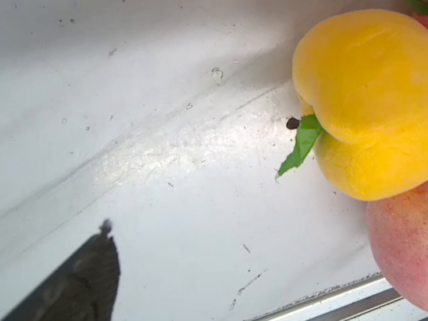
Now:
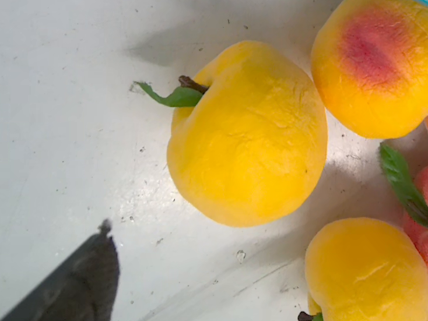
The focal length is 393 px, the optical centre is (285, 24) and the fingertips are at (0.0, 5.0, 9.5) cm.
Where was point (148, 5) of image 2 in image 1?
out of view
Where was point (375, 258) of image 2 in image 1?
[373, 29]
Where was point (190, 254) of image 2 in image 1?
[153, 70]
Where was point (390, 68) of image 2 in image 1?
out of view
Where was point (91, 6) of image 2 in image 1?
out of view
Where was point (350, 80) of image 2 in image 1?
out of view
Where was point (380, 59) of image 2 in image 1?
out of view
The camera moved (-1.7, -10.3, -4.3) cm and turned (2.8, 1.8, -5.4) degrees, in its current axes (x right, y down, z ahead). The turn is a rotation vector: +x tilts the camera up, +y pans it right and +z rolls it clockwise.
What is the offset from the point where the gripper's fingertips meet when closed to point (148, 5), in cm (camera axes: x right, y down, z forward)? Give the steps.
Match in image 1: out of view, so can't triangulate
Estimated depth ~ 20.8 cm
Right of the camera = (x - centre x) * depth / focal length = (148 - 285) * 20.8 / 393 = -7.3 cm
Down from the camera = (y - centre y) * depth / focal length = (5 - 24) * 20.8 / 393 = -1.0 cm
From the fingertips = (right, down, depth) - fingertips = (-7.3, -1.0, 20.8) - (0.0, 5.0, 9.5) = (-7.3, -6.0, 11.3) cm
Between the fingers? no
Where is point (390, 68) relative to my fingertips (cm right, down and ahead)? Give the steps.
Match in image 1: out of view, so can't triangulate
Estimated depth ~ 17.7 cm
Right of the camera = (x - centre x) * depth / focal length = (390 - 285) * 17.7 / 393 = 4.7 cm
Down from the camera = (y - centre y) * depth / focal length = (68 - 24) * 17.7 / 393 = 2.0 cm
From the fingertips = (right, down, depth) - fingertips = (4.7, 2.0, 17.7) - (0.0, 5.0, 9.5) = (4.7, -3.0, 8.2) cm
Between the fingers? no
